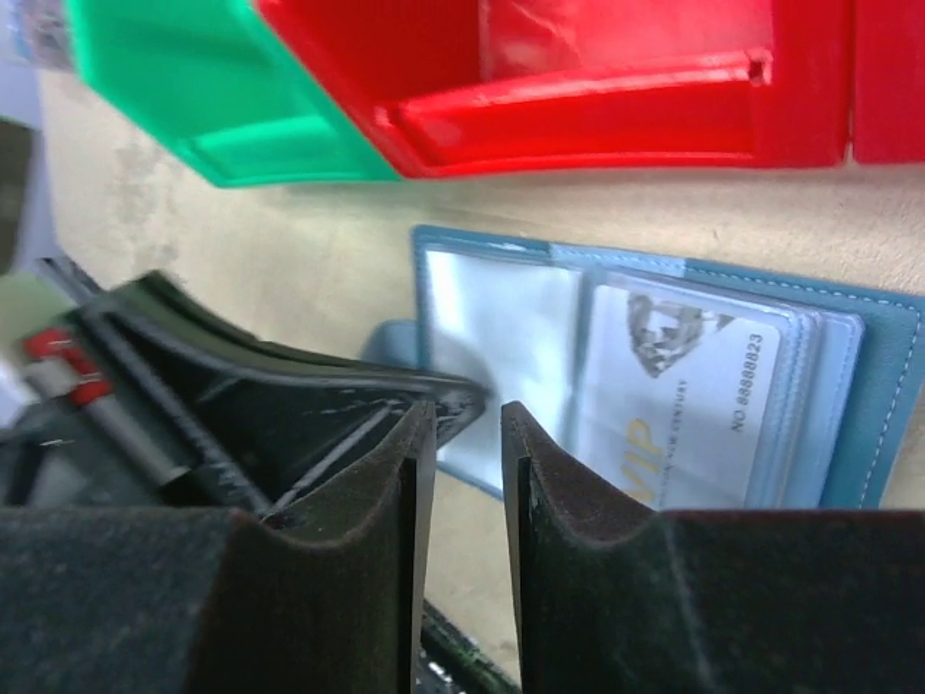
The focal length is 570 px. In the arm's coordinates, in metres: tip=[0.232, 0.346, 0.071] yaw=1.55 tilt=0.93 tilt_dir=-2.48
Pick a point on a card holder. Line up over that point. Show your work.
Card holder: pixel (869, 328)
Spot straight below the gripper: (577, 373)
Gap right in the picture: about 0.081 m
Gap up in the picture: about 0.024 m
Picture right, in the arm's axes = (cos(yaw), sin(yaw)) = (cos(1.55), sin(1.55)) = (0.021, 1.000)
Picture up, in the arm's axes = (-sin(yaw), cos(yaw)) = (-1.000, 0.021)
Move = gap right * picture right + gap up * picture up = 0.081 * (0.021, 1.000) + 0.024 * (-1.000, 0.021) = (-0.022, 0.082) m
Target = tip + move = (0.232, 0.346) + (-0.022, 0.082) = (0.210, 0.428) m
Length of the move = sqrt((-0.022)^2 + 0.082^2) = 0.085 m
Lined up before the move (within 0.02 m)? 0.085 >= 0.02, so no
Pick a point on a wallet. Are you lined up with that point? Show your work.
Wallet: pixel (746, 389)
Spot straight below the gripper: (577, 373)
Gap right in the picture: about 0.054 m
Gap up in the picture: about 0.003 m
Picture right, in the arm's axes = (cos(yaw), sin(yaw)) = (cos(1.55), sin(1.55)) = (0.021, 1.000)
Picture up, in the arm's axes = (-sin(yaw), cos(yaw)) = (-1.000, 0.021)
Move = gap right * picture right + gap up * picture up = 0.054 * (0.021, 1.000) + 0.003 * (-1.000, 0.021) = (-0.002, 0.054) m
Target = tip + move = (0.232, 0.346) + (-0.002, 0.054) = (0.230, 0.400) m
Length of the move = sqrt((-0.002)^2 + 0.054^2) = 0.054 m
Lined up (within 0.02 m)? 0.054 >= 0.02, so no
